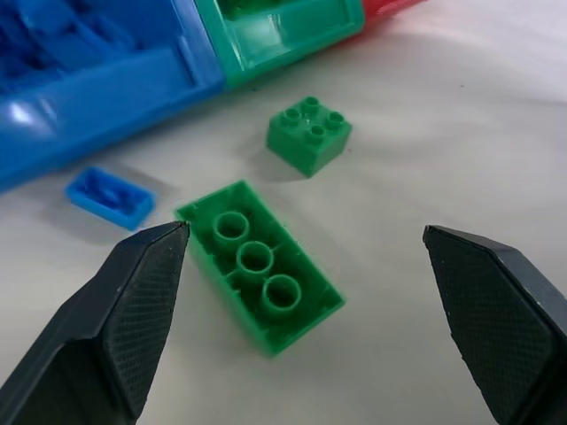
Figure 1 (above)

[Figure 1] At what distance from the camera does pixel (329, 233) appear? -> Around 0.161 meters
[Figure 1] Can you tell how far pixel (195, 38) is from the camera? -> Around 0.162 meters
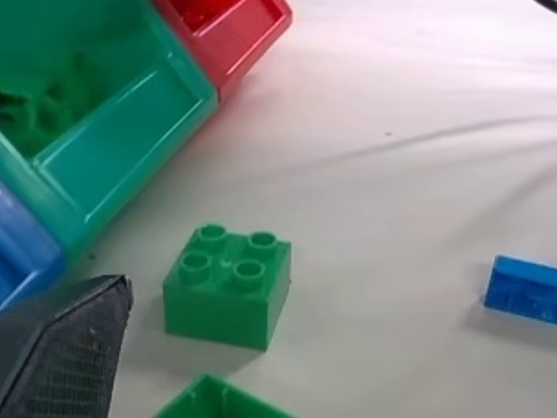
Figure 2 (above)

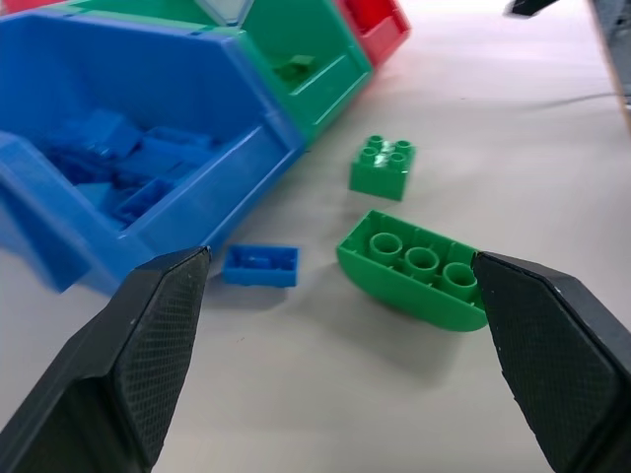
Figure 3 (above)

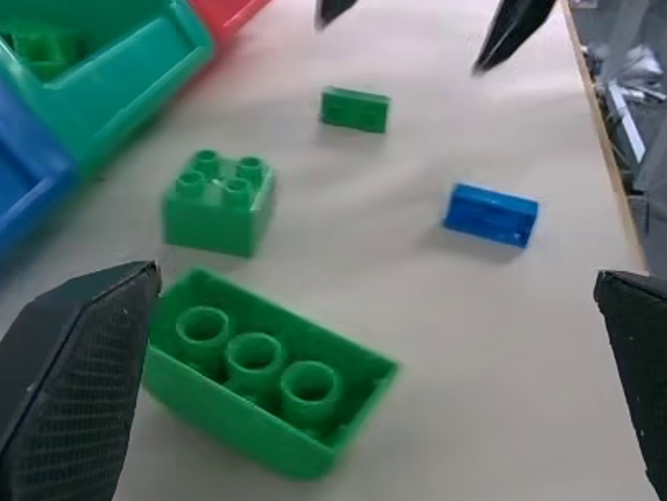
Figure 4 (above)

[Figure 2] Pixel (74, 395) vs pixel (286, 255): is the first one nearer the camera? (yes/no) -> Yes
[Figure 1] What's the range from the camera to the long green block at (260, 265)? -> Around 0.136 meters
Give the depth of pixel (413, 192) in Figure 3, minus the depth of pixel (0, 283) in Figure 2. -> 0.046 meters
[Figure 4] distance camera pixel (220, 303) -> Around 0.172 meters
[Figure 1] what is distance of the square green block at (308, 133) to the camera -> Around 0.176 meters
